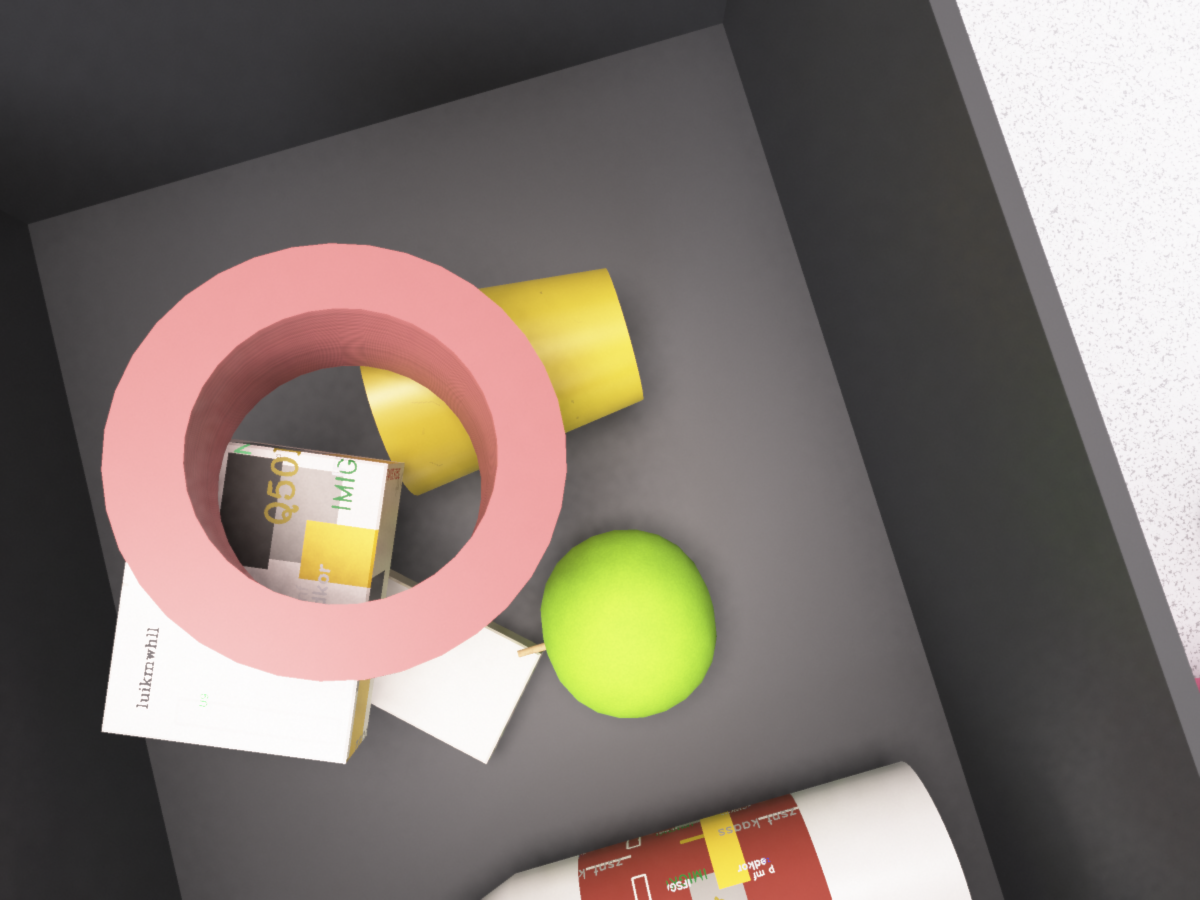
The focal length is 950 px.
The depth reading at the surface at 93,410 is fifteen inches.
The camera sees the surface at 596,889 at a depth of twelve inches.
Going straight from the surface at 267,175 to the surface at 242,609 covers nine inches.
